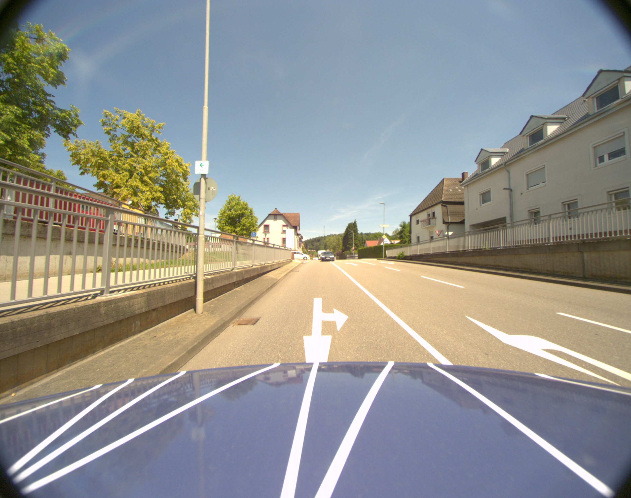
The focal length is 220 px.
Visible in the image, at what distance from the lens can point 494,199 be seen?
19759mm

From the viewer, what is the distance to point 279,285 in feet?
34.0

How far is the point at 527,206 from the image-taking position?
1672 cm

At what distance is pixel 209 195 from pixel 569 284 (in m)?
12.1

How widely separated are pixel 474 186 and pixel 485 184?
139cm

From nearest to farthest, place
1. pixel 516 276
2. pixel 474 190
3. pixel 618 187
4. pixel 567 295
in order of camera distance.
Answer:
pixel 567 295 → pixel 516 276 → pixel 618 187 → pixel 474 190

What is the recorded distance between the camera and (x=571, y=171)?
45.7ft

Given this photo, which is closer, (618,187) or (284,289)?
(284,289)

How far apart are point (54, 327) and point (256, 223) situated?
2793cm

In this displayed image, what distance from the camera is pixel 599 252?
24.6ft

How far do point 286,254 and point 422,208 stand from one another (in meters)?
22.4

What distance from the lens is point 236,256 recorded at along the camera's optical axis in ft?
27.2

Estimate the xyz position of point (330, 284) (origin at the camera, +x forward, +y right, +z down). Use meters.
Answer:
(10.31, 0.65, 1.55)

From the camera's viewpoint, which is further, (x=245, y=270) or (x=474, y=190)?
(x=474, y=190)

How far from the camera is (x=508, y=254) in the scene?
11173 millimetres

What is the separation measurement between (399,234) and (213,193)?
47588 mm

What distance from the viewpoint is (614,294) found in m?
6.40

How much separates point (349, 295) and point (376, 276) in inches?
205

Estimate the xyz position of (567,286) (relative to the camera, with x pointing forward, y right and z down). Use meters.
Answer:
(7.67, 8.68, 1.22)

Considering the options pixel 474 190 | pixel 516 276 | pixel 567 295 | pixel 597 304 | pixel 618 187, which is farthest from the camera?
pixel 474 190

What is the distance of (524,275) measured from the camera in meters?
10.4

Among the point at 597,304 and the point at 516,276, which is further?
the point at 516,276

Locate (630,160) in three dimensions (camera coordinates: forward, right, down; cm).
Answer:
(1132, 1604, -466)
